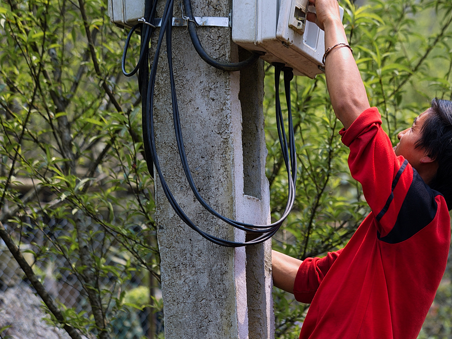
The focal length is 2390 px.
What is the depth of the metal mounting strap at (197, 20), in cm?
555.2
